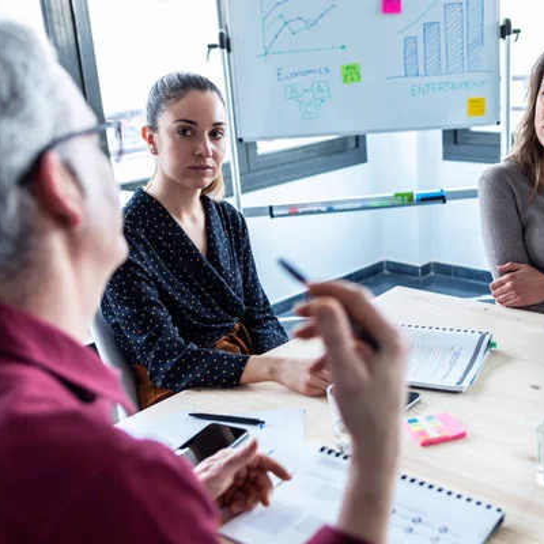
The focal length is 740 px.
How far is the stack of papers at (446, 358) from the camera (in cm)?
144.0
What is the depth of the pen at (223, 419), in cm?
124.1
